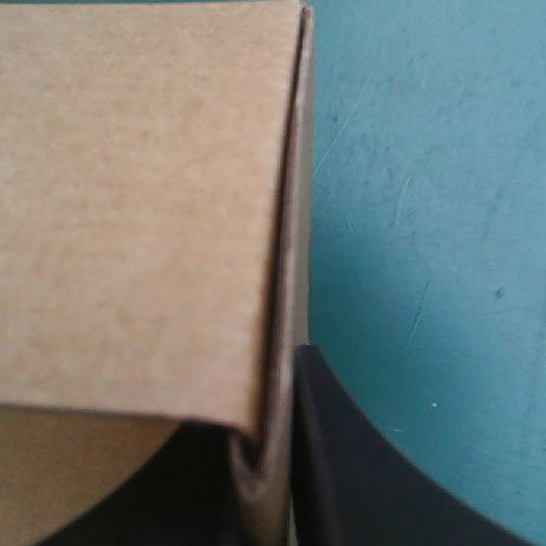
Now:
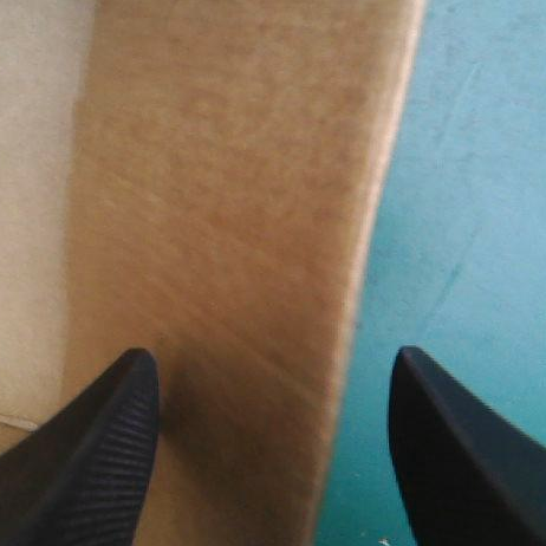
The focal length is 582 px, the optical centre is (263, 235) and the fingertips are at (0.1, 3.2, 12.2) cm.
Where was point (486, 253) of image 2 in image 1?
[437, 297]
